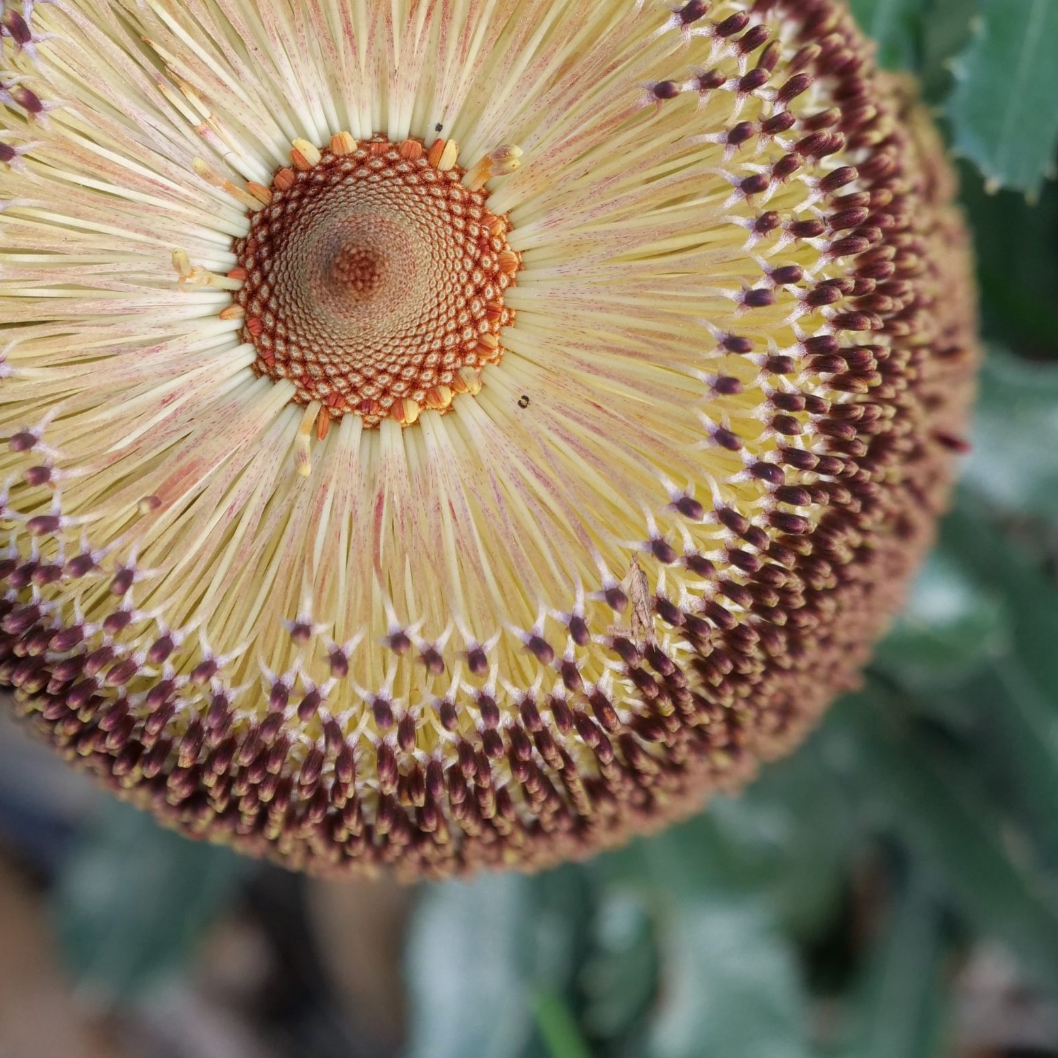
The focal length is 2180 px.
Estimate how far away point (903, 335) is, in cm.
17.8
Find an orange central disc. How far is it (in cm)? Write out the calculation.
Pixel: (375, 280)
Endpoints: (363, 420), (393, 145)
Size in pixels = sqrt((393 - 363)**2 + (420 - 145)**2) = 277 px
Real size ~ 2.2 cm
Depth = focal length * real size / size in pixels = 2180 * 2.2 / 277 = 17.3 cm
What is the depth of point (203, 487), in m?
0.170
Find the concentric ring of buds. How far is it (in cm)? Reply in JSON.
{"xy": [403, 318], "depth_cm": 16.7}
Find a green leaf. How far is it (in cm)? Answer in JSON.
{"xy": [1027, 11], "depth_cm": 20.6}
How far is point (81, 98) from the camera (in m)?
0.170
